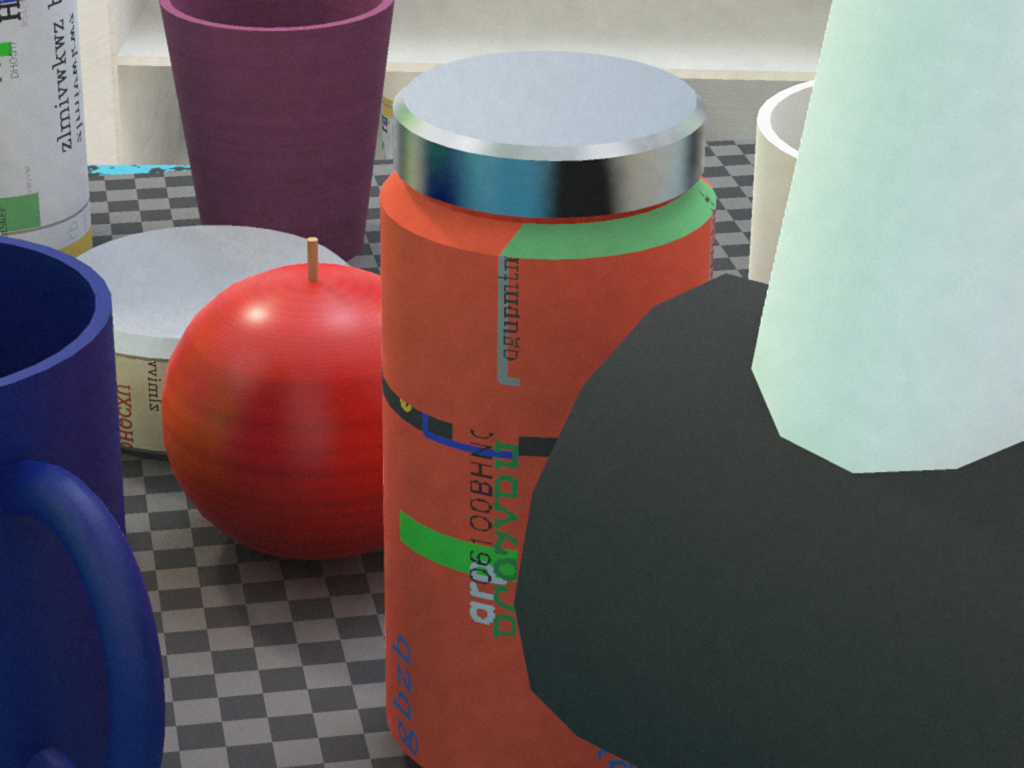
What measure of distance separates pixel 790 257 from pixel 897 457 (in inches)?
1.41

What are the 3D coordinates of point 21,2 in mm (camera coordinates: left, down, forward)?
(131, -102, 683)

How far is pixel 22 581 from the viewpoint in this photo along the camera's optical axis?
463 millimetres

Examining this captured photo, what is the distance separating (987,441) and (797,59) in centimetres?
173.3

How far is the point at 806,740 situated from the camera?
1.207 feet

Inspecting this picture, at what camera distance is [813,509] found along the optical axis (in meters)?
0.37

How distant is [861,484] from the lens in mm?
368

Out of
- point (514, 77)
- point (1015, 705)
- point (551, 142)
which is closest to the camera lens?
point (1015, 705)

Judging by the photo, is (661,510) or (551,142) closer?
(661,510)

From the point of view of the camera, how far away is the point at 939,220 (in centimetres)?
36.0

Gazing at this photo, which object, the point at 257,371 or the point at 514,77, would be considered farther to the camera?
the point at 257,371

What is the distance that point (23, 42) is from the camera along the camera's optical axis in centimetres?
68.7

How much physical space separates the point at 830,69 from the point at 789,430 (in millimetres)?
54

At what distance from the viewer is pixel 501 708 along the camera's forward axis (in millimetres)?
505

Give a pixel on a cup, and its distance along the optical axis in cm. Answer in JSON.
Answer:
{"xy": [281, 111], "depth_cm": 74.1}

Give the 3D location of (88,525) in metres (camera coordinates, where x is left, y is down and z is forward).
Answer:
(0.073, 0.024, 0.439)

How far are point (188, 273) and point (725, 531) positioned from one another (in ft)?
1.08

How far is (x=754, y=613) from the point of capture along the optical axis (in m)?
0.37
